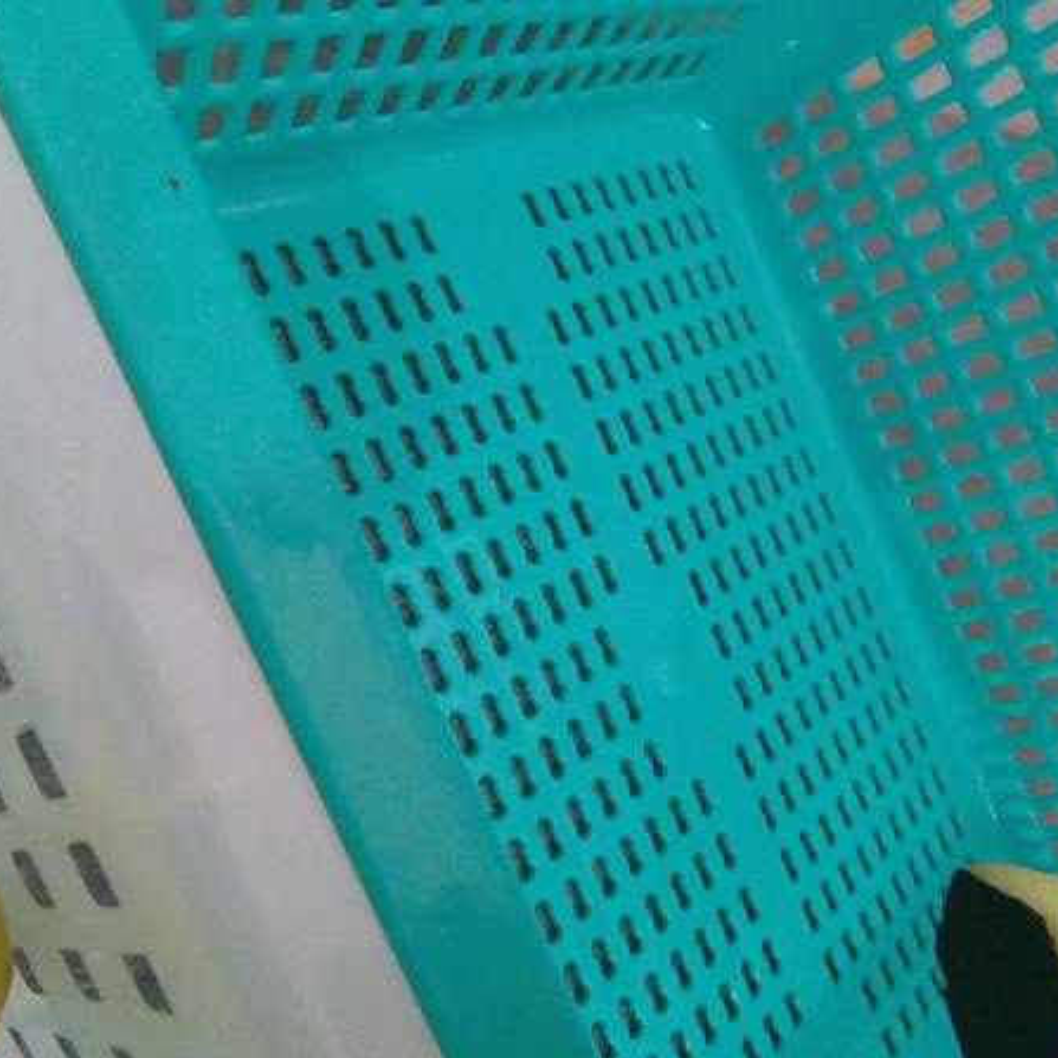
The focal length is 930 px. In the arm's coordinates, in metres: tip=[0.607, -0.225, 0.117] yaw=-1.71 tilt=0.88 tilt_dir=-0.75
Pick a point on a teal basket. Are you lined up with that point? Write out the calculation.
Teal basket: pixel (685, 413)
Going straight down, the gripper lands at: (205, 862)
Gap right in the picture: about 0.123 m
Gap up in the picture: about 0.110 m
Picture right, in the arm's axes = (cos(yaw), sin(yaw)) = (cos(-1.71), sin(-1.71)) = (-0.139, -0.990)
Picture up, in the arm's axes = (-sin(yaw), cos(yaw)) = (0.990, -0.139)
Move = gap right * picture right + gap up * picture up = 0.123 * (-0.139, -0.990) + 0.110 * (0.990, -0.139) = (0.092, -0.137) m
New position = tip + move = (0.607, -0.225) + (0.092, -0.137) = (0.699, -0.362) m
Distance to move = sqrt(0.092^2 + (-0.137)^2) = 0.165 m
Lined up (within 0.02 m)? 0.165 >= 0.02, so no
